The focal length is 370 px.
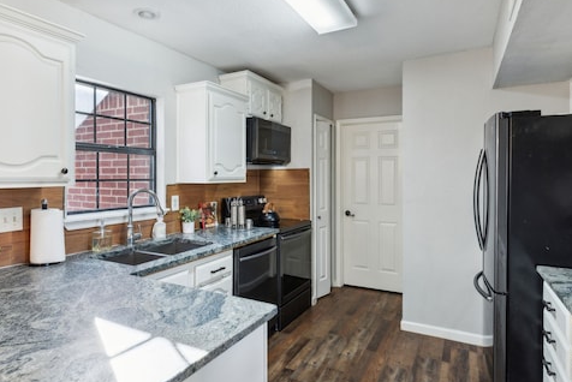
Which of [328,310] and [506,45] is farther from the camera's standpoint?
[328,310]

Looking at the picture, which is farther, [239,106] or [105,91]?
[239,106]

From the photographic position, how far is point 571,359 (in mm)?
1618

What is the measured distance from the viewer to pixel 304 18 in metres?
2.18

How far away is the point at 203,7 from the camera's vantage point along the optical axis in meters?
2.22

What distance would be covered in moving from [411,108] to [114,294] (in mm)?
2796

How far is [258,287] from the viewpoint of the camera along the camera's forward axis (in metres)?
2.97

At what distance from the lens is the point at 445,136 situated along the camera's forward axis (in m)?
3.19

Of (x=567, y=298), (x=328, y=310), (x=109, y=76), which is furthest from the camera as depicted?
(x=328, y=310)

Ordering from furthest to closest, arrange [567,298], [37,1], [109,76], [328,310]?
[328,310]
[109,76]
[37,1]
[567,298]

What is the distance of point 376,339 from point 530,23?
249cm

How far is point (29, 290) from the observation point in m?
1.52

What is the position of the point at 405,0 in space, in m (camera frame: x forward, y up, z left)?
(2.21, 1.12, -0.70)

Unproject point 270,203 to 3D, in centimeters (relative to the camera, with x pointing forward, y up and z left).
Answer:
(402, -14, 17)

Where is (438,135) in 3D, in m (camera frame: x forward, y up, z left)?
(3.21, 0.47, -1.28)

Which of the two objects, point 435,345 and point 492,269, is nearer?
point 492,269

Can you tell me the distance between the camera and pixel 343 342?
309cm

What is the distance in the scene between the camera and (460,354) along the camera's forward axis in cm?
295

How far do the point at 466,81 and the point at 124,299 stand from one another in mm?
2999

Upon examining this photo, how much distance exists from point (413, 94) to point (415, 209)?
3.29ft

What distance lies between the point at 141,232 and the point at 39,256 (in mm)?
812

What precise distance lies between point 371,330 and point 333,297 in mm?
957

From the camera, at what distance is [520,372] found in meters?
2.13
